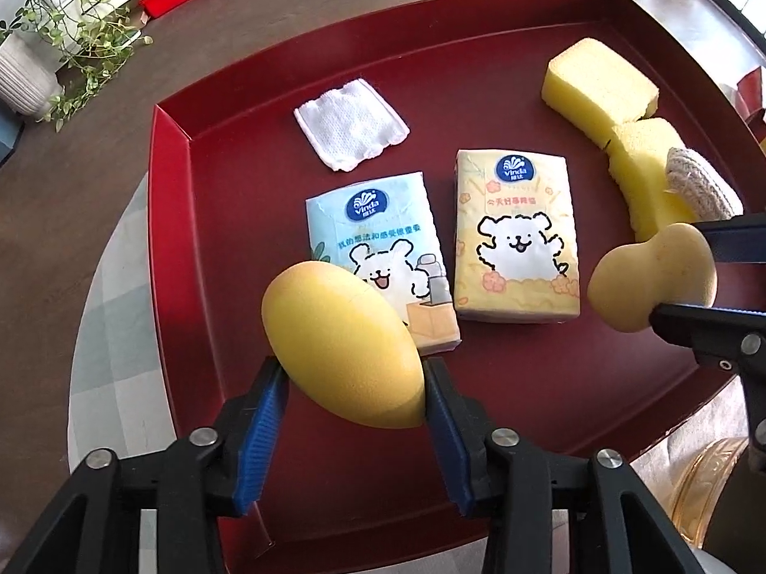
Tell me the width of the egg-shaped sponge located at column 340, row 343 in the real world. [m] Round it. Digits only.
0.04

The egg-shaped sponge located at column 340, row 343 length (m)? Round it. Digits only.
0.06

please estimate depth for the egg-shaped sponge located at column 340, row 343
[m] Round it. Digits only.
0.10

